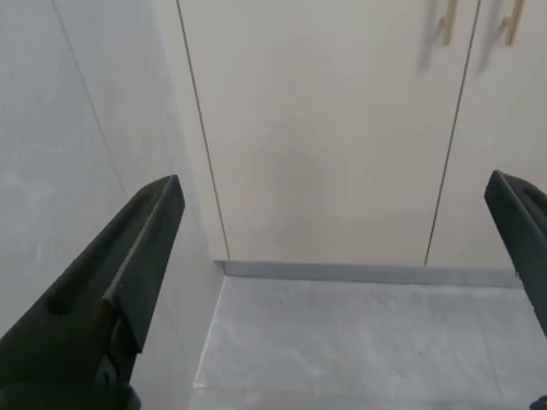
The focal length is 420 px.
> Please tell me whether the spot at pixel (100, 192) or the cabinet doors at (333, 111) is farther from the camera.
Looks like the cabinet doors at (333, 111).
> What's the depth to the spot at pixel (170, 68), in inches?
It's roughly 24.7 in from the lens.
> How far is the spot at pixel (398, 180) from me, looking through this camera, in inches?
Depth: 27.3 in.
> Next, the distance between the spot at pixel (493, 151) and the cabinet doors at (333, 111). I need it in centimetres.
~27.0 cm
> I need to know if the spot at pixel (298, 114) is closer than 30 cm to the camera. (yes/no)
no
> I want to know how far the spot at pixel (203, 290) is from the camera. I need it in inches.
Somewhere near 33.3 in.
